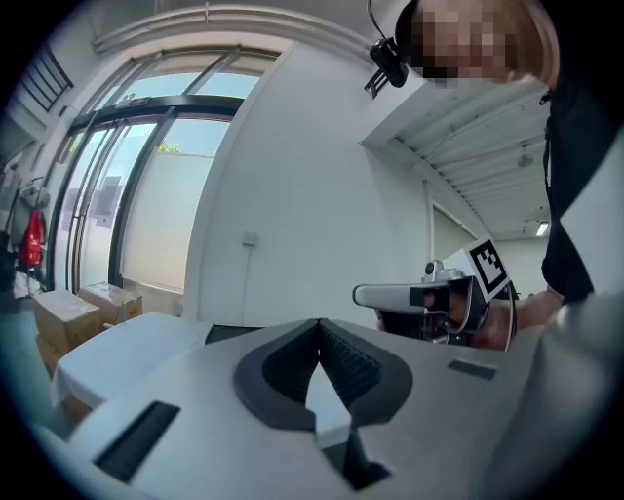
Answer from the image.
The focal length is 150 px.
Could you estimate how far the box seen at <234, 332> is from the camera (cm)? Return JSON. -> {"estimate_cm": 51.7}
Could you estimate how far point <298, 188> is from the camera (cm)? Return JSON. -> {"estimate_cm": 105.3}
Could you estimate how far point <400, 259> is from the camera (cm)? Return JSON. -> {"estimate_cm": 138.2}
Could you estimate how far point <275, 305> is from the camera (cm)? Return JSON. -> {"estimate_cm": 94.5}
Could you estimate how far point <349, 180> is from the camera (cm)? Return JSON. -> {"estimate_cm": 122.0}
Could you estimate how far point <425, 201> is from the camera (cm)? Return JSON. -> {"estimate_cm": 166.4}
